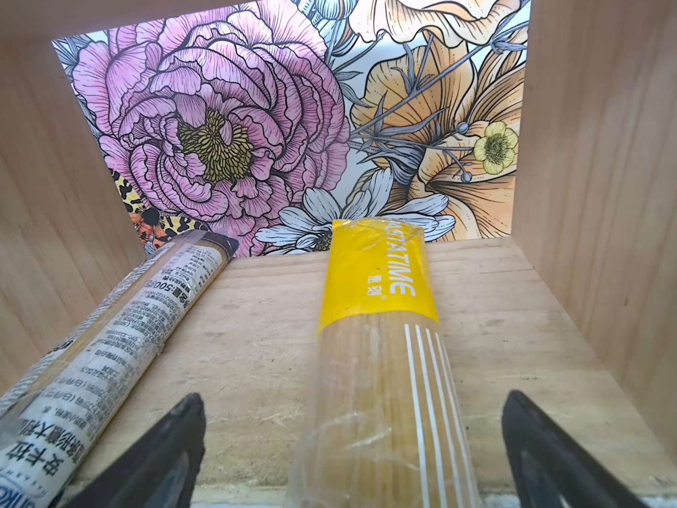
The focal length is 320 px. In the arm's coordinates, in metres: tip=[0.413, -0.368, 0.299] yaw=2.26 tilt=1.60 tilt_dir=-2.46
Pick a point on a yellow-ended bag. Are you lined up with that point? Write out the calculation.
Yellow-ended bag: at (374, 290)
Going straight down, the gripper lands at: (362, 482)
Gap right in the image ≈ 0.011 m
Gap up in the image ≈ 0.103 m
Image right, in the arm's axes = (cos(yaw), sin(yaw)) = (cos(2.26), sin(2.26)) = (-0.636, 0.772)
Image up, in the arm's axes = (-sin(yaw), cos(yaw)) = (-0.772, -0.636)
Move = gap right × image right + gap up × image up = 0.011 × (-0.636, 0.772) + 0.103 × (-0.772, -0.636) = (-0.087, -0.057) m
Goal = tip + move = (0.413, -0.368) + (-0.087, -0.057) = (0.326, -0.425) m
Distance to move = √((-0.087)² + (-0.057)²) = 0.104 m
Lined up (within 0.02 m)? 0.104 ≥ 0.02, so no
